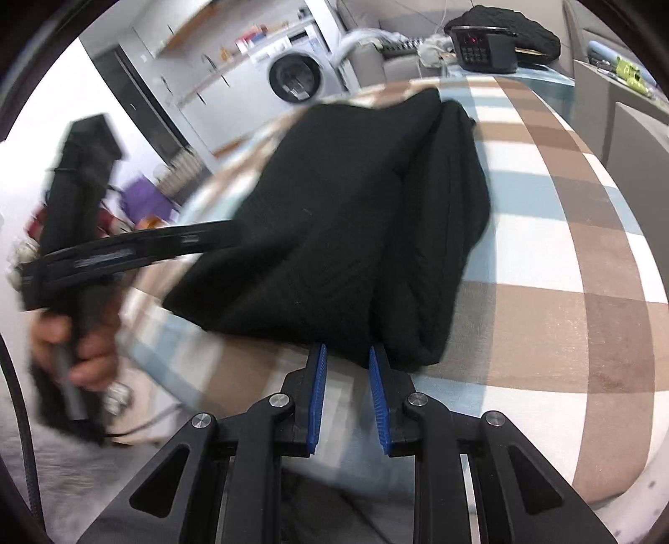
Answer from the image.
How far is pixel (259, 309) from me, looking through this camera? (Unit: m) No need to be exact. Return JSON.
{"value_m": 0.15}
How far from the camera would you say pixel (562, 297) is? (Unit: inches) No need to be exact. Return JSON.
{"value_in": 5}
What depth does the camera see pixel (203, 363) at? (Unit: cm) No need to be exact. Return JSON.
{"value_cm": 20}
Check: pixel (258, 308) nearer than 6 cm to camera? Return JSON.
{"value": false}
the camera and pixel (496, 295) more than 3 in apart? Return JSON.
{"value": true}
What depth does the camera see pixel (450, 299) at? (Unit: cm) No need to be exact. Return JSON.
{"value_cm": 13}
